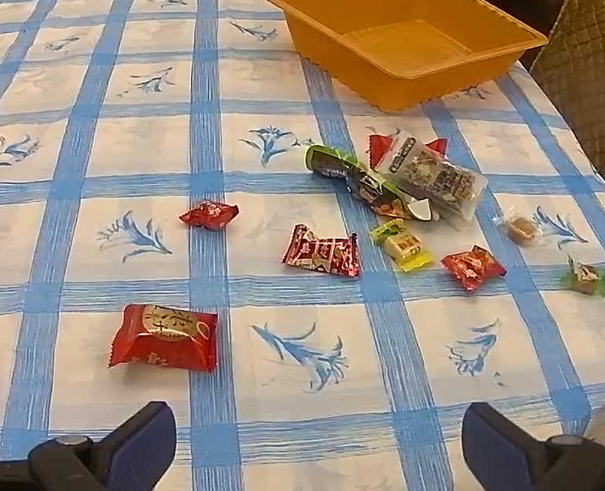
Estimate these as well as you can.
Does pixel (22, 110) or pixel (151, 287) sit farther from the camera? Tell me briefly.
That would be pixel (22, 110).

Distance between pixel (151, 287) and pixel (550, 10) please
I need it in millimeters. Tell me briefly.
It comes to 3205 mm.

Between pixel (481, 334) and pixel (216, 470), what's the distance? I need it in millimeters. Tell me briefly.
It comes to 208 mm.

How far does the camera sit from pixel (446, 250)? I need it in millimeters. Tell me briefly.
Estimated at 448 mm.

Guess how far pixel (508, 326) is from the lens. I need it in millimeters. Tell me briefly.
Its depth is about 402 mm.

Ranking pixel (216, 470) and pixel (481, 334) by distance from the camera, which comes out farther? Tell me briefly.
Pixel (481, 334) sits farther back.

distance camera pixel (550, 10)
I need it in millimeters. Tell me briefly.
About 2855 mm from the camera.

